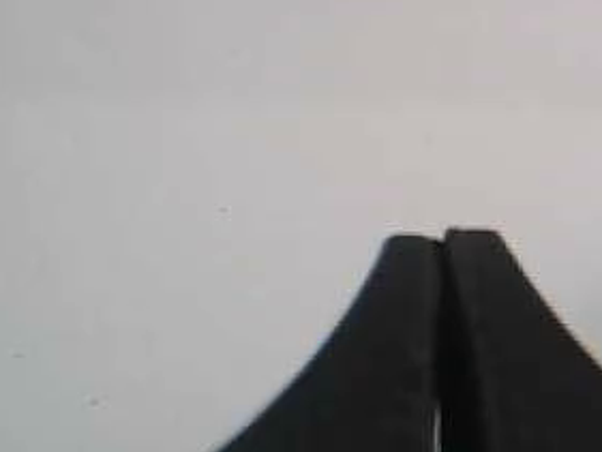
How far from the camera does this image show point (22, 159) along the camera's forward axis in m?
0.522

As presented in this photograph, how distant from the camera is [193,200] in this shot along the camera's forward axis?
1.576 ft

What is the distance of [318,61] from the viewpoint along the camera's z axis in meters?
0.573

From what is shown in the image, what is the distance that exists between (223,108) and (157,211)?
0.087 meters

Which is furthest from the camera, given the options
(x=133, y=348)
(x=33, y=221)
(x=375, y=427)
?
(x=33, y=221)

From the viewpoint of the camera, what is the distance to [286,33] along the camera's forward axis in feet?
1.985

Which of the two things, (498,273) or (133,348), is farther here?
(133,348)

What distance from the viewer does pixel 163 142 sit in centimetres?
52.3

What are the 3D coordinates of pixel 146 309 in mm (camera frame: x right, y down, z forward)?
(-58, 31, 427)

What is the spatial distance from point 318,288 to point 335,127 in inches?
4.64

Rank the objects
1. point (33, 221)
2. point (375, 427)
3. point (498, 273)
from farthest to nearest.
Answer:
point (33, 221) > point (498, 273) > point (375, 427)

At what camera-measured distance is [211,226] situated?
1.524 ft

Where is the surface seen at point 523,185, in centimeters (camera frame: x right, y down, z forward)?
(9.8, -1.7, 46.2)

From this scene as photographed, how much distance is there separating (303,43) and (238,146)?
106mm

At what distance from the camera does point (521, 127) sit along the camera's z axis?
500mm

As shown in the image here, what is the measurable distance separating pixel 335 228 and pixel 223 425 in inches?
4.09

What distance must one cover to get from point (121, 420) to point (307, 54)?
261 mm

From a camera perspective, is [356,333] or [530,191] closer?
[356,333]

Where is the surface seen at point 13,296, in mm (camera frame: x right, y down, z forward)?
(-111, 26, 442)

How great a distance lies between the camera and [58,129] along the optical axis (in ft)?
1.775

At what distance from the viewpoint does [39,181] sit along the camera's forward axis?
50.5cm

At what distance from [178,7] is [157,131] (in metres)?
0.144
